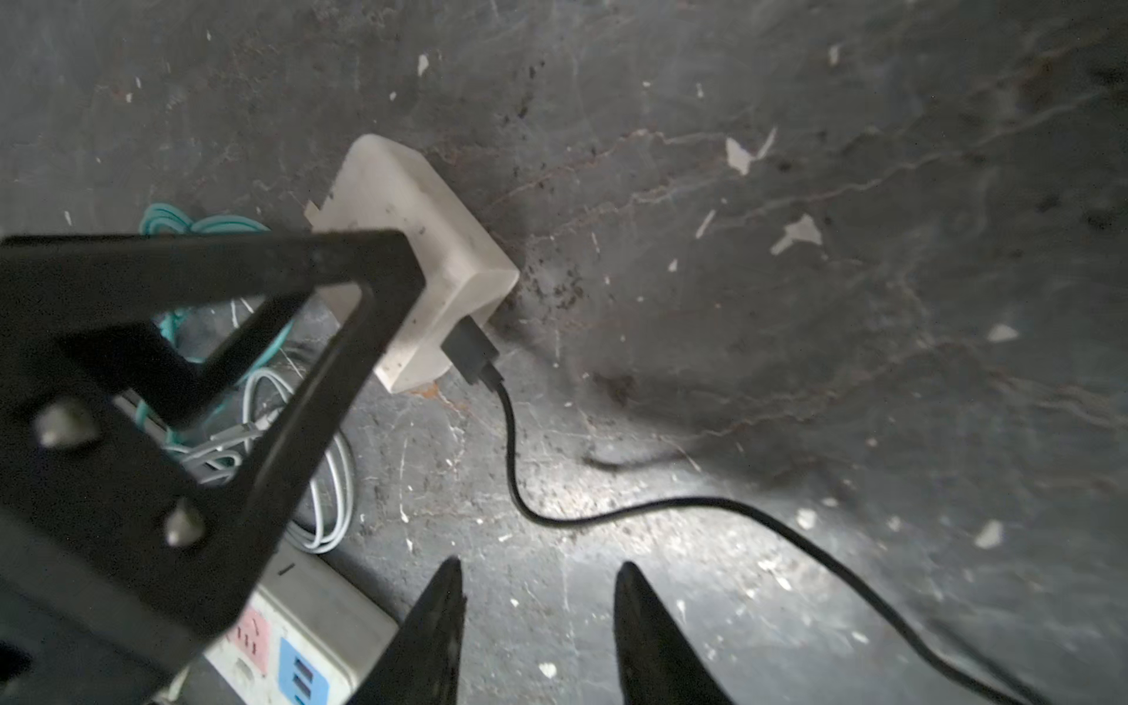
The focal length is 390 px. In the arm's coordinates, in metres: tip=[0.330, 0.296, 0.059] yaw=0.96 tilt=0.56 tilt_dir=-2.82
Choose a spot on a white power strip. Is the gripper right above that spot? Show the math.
White power strip: pixel (306, 648)
Spot straight below the gripper: (598, 488)
Error right in the image ~ -0.125 m
Error up in the image ~ -0.085 m
Image right, in the arm's axes = (cos(yaw), sin(yaw)) = (cos(0.96), sin(0.96)) = (0.574, 0.819)
Image up, in the arm's axes = (-sin(yaw), cos(yaw)) = (-0.819, 0.574)
Move = error right * image right + error up * image up = -0.125 * (0.574, 0.819) + (-0.085) * (-0.819, 0.574) = (-0.002, -0.151) m
Goal = tip + move = (0.330, 0.296) + (-0.002, -0.151) = (0.328, 0.145) m
Length of the move = sqrt((-0.002)**2 + (-0.151)**2) = 0.151 m
Lined up (within 0.02 m)? 0.151 >= 0.02, so no
